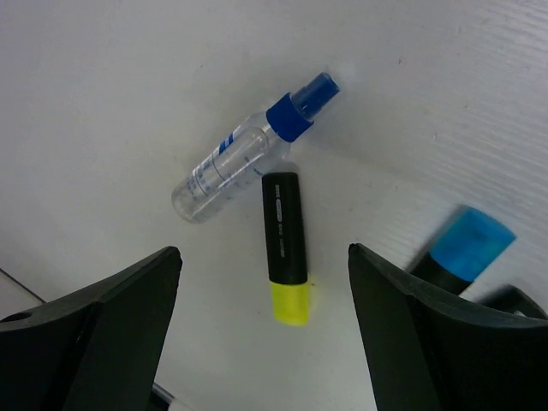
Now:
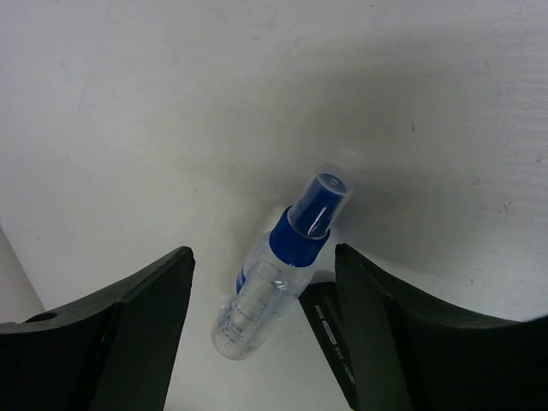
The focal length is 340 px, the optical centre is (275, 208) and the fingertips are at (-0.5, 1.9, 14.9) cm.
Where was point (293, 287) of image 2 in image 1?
[270, 157]
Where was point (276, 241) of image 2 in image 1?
[272, 113]
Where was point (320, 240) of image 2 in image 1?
[307, 122]
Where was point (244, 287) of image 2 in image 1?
[229, 148]
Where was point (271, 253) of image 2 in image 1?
[266, 121]
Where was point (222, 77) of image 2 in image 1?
out of view
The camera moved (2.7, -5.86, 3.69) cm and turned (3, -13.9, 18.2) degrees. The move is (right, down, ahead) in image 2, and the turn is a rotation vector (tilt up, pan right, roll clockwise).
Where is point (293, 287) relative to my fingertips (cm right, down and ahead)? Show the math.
Same point in image 1: (270, 157)
Lens distortion: small
Without the rotation = (270, 157) rotated by (-3, 13.9, -18.2) degrees = (339, 165)
Shift in y = 165 - 287 = -122 px
Pixels from centre = 165 - 208 = -43 px
Depth = (focal length * move down - pixels from centre * move ahead) / shift = (340 * (-5.86) - (-43) * 3.69) / (-122) = (-1992.4 - (-158.67)) / (-122) = -1833.73 / (-122) = 15.0 cm
Right of the camera = (x - centre x) * depth / focal length = (293 - 275) * 15.0 / 340 = 0.8 cm
Down from the camera = (y - centre y) * depth / focal length = (287 - 208) * 15.0 / 340 = 3.5 cm
From the fingertips = (right, down, depth) - fingertips = (0.8, 3.5, 15.0) - (-0.5, 1.9, 14.9) = (1.3, 1.6, 0.1) cm
If I closed now, would that point be between the fingertips? maybe
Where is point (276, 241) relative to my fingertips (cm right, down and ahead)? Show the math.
Same point in image 1: (272, 113)
Lens distortion: small
Without the rotation = (272, 113) rotated by (-3, 13.9, -18.2) degrees = (327, 123)
Shift in y = 123 - 241 = -118 px
Pixels from centre = 123 - 208 = -85 px
Depth = (focal length * move down - pixels from centre * move ahead) / shift = (340 * (-5.86) - (-85) * 3.69) / (-118) = (-1992.4 - (-313.65)) / (-118) = -1678.75 / (-118) = 14.2 cm
Right of the camera = (x - centre x) * depth / focal length = (276 - 275) * 14.2 / 340 = 0.0 cm
Down from the camera = (y - centre y) * depth / focal length = (241 - 208) * 14.2 / 340 = 1.4 cm
From the fingertips = (right, down, depth) - fingertips = (0.0, 1.4, 14.2) - (-0.5, 1.9, 14.9) = (0.5, -0.5, -0.7) cm
If I closed now, would that point be between the fingertips? yes
